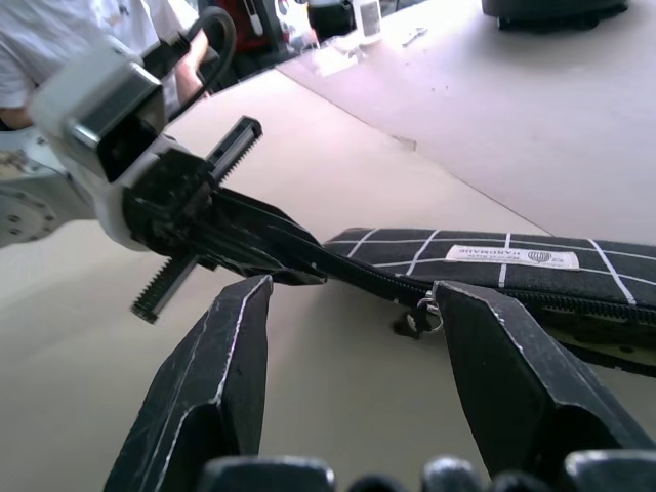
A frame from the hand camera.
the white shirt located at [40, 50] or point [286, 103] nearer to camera That's point [286, 103].
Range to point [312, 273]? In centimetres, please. 18.7 cm, roughly.
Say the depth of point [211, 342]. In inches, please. Roughly 2.7 in from the viewpoint.
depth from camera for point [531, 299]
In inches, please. It's roughly 5.8 in from the lens.
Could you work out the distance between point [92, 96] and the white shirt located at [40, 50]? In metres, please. 0.939 m
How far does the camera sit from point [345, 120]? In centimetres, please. Roughly 43.1 cm from the viewpoint.
